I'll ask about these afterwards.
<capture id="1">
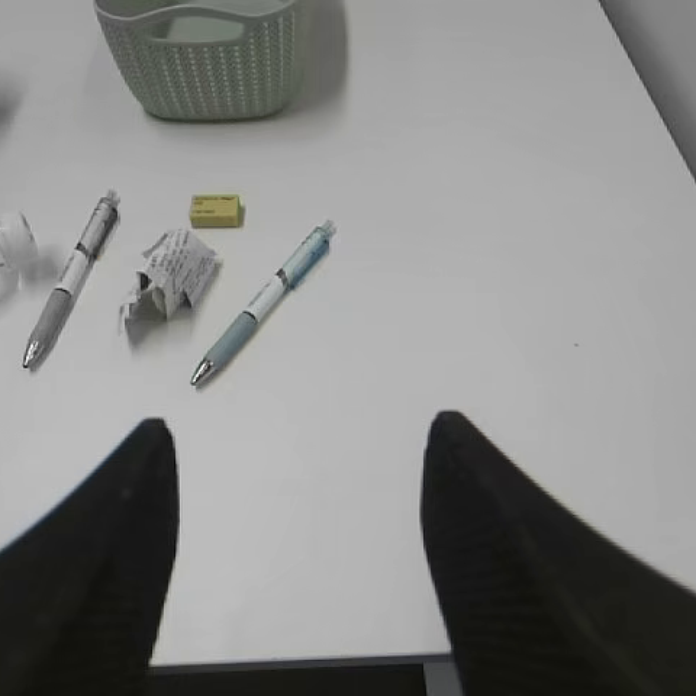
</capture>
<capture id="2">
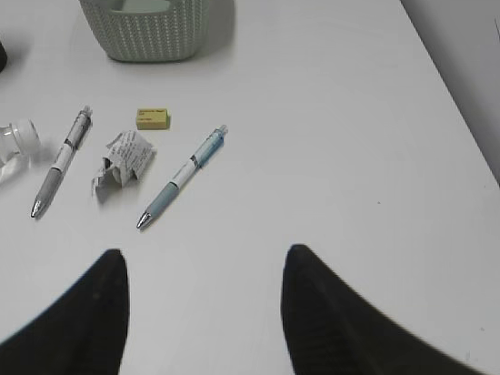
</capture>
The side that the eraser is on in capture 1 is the left.
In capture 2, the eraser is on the left.
